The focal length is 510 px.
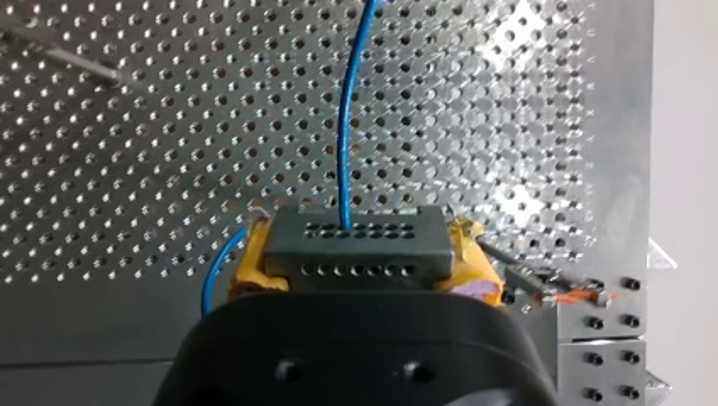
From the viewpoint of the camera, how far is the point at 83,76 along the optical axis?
0.38 m

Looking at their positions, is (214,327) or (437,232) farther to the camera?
(437,232)

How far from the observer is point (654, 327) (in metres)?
0.45

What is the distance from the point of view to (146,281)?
0.40m

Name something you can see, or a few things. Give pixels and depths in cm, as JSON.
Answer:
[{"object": "connector", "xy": [356, 246], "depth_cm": 11.7}]

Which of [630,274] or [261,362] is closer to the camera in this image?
[261,362]

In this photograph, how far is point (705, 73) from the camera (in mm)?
414

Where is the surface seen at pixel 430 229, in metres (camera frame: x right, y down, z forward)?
(0.018, 0.005, 0.124)

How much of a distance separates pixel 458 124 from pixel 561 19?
111 mm

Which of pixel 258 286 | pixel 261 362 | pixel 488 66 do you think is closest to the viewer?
pixel 261 362

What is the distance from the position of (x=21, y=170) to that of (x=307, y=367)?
403mm

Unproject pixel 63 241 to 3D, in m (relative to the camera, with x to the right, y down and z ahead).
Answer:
(-0.227, 0.025, 0.393)

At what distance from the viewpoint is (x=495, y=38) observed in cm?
39.0

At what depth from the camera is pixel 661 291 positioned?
0.43m

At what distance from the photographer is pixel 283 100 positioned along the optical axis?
0.39 meters

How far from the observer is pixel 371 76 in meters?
0.39

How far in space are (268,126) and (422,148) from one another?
121mm

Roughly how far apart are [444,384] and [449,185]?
33.7cm
